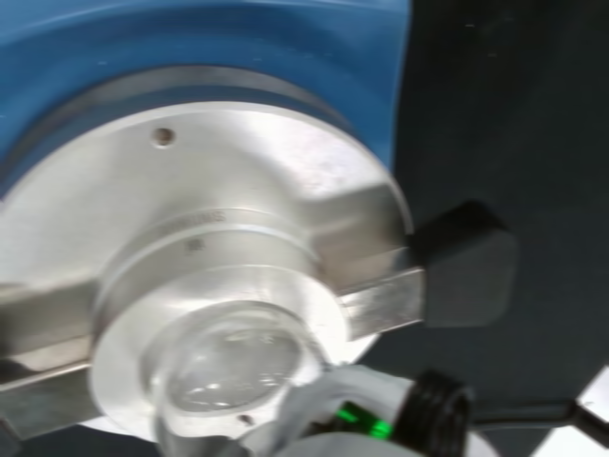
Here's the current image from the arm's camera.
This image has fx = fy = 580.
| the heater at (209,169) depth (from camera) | 164 mm |
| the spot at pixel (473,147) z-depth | 305 mm |
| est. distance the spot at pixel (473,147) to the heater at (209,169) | 184 mm |
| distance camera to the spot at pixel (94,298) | 174 mm |
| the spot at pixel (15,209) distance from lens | 155 mm |
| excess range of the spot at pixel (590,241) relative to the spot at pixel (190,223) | 210 mm |
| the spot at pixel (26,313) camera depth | 174 mm |
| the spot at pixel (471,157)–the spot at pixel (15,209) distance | 227 mm |
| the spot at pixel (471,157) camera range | 308 mm |
